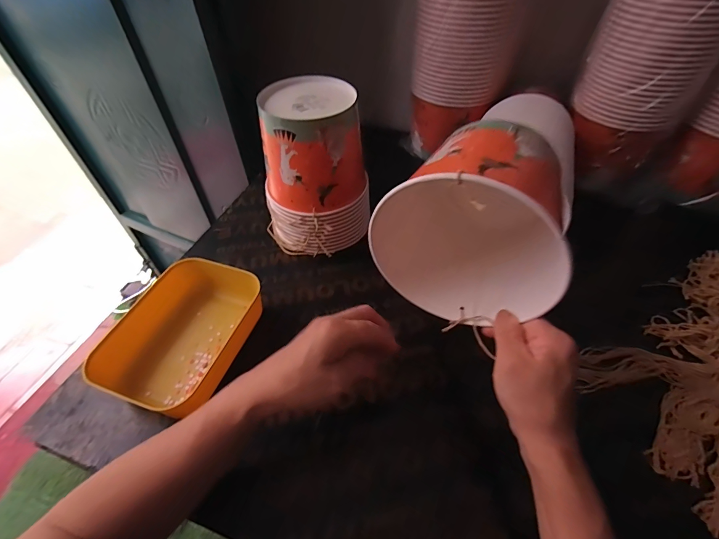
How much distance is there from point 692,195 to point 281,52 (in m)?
0.79

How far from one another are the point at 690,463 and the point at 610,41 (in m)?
0.56

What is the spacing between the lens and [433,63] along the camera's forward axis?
22.97 inches

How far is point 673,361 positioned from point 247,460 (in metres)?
0.51

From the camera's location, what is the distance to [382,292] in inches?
20.03

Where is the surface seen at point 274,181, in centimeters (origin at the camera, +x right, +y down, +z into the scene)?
(-12.3, -12.7, 50.0)

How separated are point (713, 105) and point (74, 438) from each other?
95.7 centimetres

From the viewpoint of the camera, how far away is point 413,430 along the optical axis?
382 millimetres

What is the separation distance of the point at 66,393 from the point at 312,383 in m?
0.35

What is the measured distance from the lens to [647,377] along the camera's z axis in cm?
41.2

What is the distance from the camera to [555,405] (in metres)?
0.26

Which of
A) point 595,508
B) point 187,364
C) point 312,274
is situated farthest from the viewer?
point 312,274

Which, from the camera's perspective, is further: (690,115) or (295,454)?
(690,115)

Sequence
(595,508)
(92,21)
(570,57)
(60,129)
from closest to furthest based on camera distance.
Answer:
(595,508)
(570,57)
(92,21)
(60,129)

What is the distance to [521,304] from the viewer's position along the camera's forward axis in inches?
12.20

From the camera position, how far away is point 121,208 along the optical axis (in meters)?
1.20

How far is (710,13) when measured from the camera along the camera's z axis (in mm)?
433

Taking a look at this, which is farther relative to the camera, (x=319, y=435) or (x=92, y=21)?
(x=92, y=21)

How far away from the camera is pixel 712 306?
1.531ft

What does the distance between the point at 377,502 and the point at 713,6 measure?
0.70m

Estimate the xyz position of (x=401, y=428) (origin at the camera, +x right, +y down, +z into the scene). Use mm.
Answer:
(47, 175, 384)

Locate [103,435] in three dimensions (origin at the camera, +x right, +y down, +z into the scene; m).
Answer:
(-0.286, 0.185, 0.389)

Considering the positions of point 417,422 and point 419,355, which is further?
point 419,355
